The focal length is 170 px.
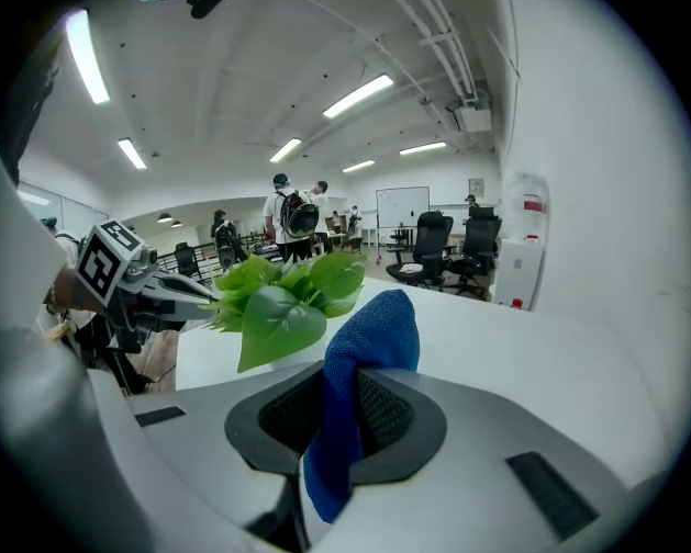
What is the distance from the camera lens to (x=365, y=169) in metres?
5.34

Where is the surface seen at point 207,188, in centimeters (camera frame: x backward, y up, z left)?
(-318.8, 224.9, 351.5)

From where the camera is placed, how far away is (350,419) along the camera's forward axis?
0.08 m

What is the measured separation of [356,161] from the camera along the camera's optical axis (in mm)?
4947

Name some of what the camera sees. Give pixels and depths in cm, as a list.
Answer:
- whiteboard [402, 206]: 349.2 cm

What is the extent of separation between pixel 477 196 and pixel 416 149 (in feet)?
7.49

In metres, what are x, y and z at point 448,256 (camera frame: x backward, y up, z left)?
(-1.880, 0.255, -1.295)

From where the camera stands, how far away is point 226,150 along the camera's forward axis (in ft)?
10.21

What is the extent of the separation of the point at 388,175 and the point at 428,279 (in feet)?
16.26

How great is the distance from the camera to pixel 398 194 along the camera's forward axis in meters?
3.43

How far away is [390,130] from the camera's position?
3301 mm

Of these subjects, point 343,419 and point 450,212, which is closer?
point 343,419

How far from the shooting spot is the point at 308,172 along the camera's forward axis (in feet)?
15.94

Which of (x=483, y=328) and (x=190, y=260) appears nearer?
(x=483, y=328)

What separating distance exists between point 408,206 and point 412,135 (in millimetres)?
2200

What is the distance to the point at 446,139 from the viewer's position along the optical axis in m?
3.26

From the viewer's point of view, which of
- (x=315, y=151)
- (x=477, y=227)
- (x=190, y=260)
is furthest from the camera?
(x=315, y=151)

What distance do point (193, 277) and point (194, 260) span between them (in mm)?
414
